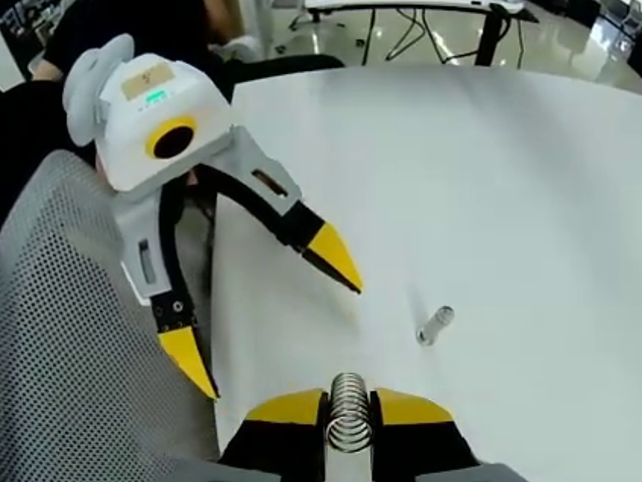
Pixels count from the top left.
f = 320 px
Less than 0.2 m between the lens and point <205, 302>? No.
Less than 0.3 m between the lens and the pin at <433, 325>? Yes.
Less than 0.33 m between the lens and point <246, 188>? Yes.
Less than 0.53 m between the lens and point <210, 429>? Yes.
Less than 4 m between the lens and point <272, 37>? Yes.
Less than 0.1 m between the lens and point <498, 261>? No.
